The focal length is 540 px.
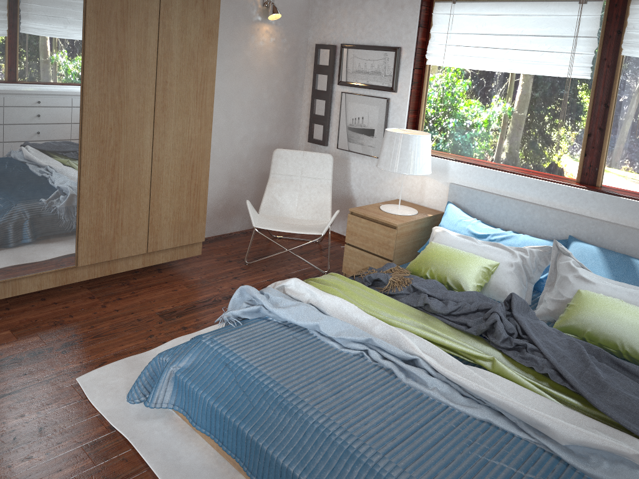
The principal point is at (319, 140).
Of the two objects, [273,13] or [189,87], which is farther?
[273,13]

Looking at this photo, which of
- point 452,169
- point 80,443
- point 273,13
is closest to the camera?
point 80,443

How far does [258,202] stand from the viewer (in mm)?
4918

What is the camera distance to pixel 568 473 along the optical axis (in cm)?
176

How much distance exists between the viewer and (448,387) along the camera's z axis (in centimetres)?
212

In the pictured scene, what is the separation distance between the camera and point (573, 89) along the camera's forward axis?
11.7 feet

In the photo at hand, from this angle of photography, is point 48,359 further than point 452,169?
No

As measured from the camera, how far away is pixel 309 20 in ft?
16.4

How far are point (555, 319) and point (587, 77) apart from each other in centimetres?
156

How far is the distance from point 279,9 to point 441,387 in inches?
136

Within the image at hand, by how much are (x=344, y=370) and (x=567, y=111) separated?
235 cm

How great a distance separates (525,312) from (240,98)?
284 centimetres

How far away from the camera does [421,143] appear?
12.4 ft

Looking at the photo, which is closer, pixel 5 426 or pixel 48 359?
pixel 5 426

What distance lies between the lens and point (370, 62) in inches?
177

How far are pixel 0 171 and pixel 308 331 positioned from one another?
5.80ft

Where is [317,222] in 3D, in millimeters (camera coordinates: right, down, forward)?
(-17, 644, 4296)

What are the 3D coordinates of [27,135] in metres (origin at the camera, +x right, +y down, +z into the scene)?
(-1.54, -0.03, 2.87)

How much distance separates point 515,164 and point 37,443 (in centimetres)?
320

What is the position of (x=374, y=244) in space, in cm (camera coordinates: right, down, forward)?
(38, 72, 377)

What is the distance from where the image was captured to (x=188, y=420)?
7.13 ft

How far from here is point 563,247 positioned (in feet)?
10.1

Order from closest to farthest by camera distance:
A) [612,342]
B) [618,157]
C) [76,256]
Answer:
[612,342] < [76,256] < [618,157]
